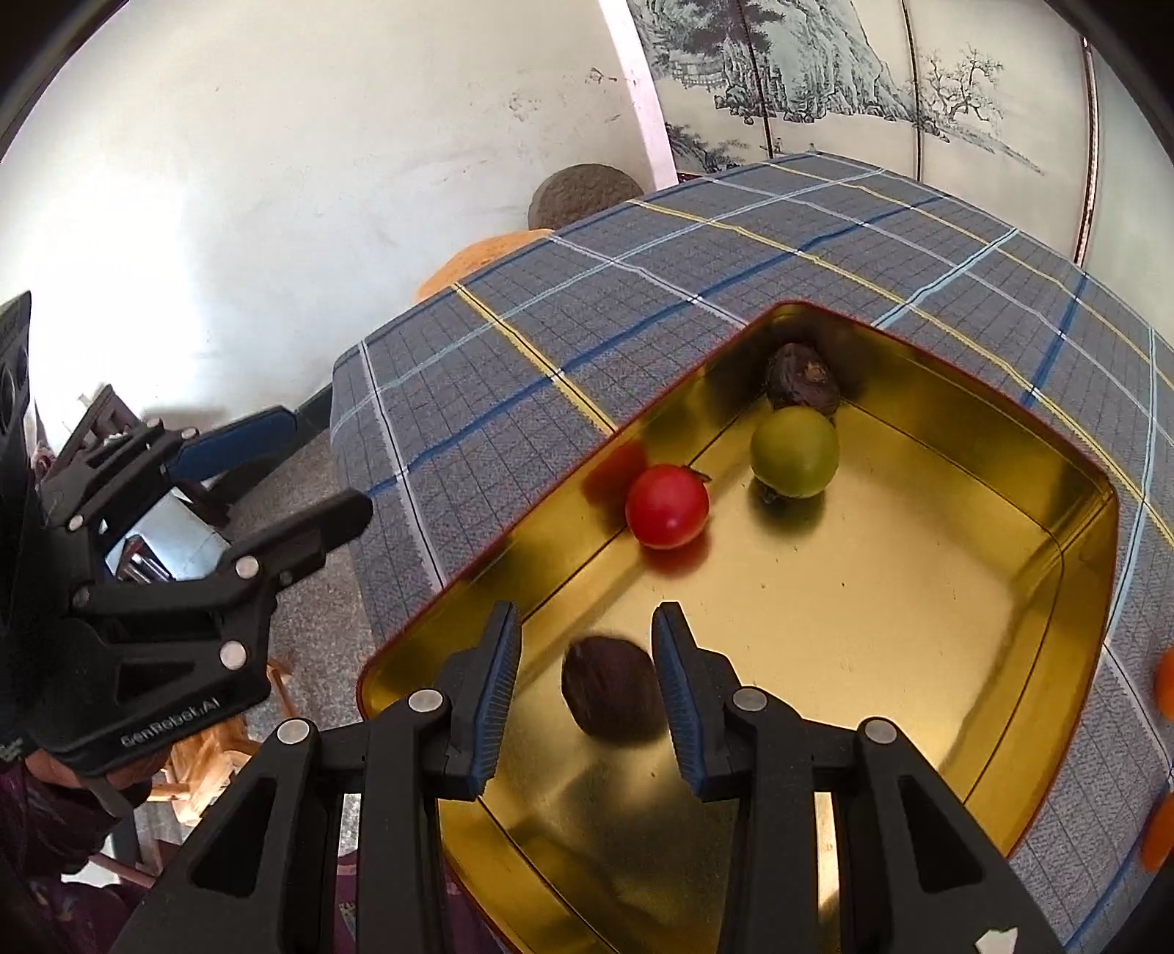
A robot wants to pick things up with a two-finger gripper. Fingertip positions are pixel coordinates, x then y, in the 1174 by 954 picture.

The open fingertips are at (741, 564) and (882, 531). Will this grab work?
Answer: No

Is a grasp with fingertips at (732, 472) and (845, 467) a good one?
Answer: Yes

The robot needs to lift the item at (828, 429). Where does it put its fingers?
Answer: [[741, 450], [842, 499]]

